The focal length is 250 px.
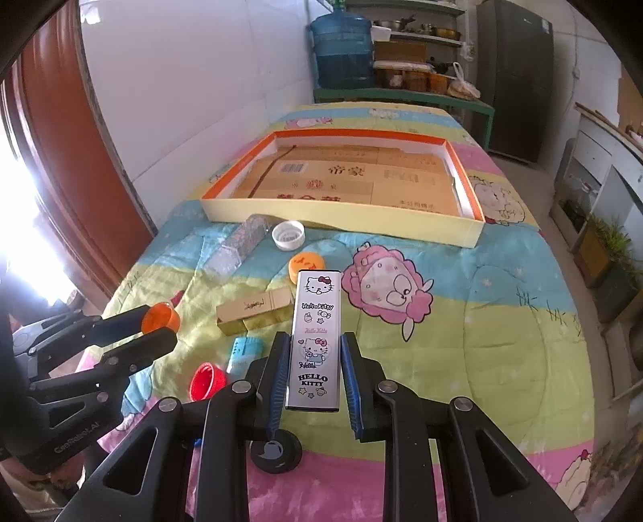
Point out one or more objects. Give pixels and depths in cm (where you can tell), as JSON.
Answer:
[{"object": "black cap", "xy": [275, 452], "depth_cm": 11.2}, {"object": "blue lighter box", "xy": [245, 353], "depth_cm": 15.5}, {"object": "white cap", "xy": [288, 235], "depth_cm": 23.5}, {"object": "gold bar box", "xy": [253, 307], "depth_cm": 17.4}, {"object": "white Hello Kitty case", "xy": [316, 333], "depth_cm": 12.1}, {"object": "red lid", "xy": [206, 382]}]

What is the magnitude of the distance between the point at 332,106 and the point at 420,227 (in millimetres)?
648

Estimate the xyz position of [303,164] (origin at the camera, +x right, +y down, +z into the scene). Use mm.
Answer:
(-19, -156, 326)

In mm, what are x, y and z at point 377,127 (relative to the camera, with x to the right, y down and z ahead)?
(129, -312, 449)

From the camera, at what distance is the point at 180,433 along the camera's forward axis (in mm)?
58

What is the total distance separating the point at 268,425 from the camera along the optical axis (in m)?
0.066

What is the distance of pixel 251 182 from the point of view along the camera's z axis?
316 mm

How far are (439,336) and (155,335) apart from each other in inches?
7.50

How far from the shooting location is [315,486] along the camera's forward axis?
0.342 ft

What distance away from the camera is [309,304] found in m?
0.131

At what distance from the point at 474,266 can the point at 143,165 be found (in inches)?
15.95

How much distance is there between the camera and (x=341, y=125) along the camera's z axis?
47.2 centimetres

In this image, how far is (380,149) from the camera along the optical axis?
0.356 meters

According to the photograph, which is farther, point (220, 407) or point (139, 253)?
point (139, 253)

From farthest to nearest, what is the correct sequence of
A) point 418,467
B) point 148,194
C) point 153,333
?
1. point 148,194
2. point 153,333
3. point 418,467

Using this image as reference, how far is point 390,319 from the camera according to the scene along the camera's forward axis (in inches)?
6.75

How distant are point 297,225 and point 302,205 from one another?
2.0cm

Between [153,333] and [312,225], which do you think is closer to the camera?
[153,333]
